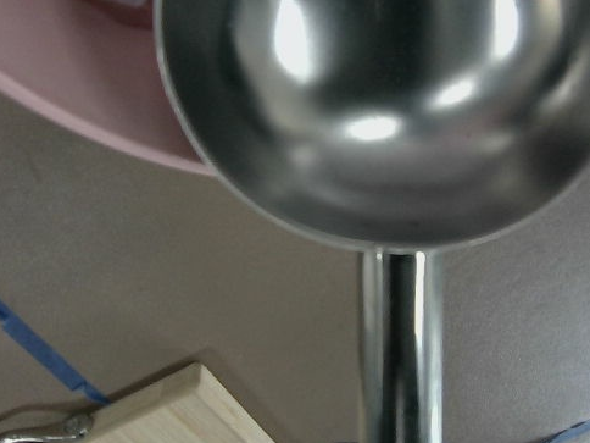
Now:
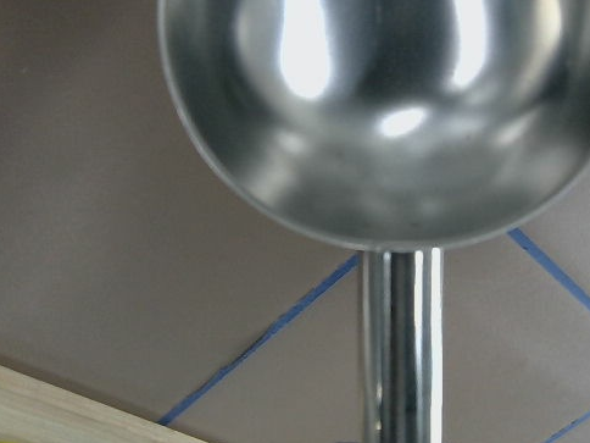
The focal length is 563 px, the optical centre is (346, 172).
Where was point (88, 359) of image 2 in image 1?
[341, 420]
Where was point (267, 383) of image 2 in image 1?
out of view
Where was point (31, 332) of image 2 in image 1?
[305, 365]
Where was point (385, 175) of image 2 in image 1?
moved
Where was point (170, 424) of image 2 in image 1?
out of view
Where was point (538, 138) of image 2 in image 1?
moved
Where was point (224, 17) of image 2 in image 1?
moved
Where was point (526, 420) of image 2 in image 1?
out of view
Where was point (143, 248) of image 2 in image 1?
[507, 294]
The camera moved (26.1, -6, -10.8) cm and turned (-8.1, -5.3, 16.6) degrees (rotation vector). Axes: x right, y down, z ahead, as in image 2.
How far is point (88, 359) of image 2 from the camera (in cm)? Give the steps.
Same point in image 1: (341, 420)
Lens distortion: small
With the camera's turn undone = (341, 420) rotated by (8.1, 5.3, -16.6) degrees = (449, 317)
Shift in x = 449 - 88 = 361 px
Pixels from centre = 449 - 346 = 103 px
Depth = (focal length * move right - pixels from centre * move ahead) / shift = (563 * 26.1 - 103 * (-10.8)) / 361 = (14694.3 - (-1112.4)) / 361 = 15806.7 / 361 = 43.8 cm
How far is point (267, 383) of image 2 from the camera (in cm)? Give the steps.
Same point in image 1: out of view, so can't triangulate
Estimated depth: about 49.9 cm
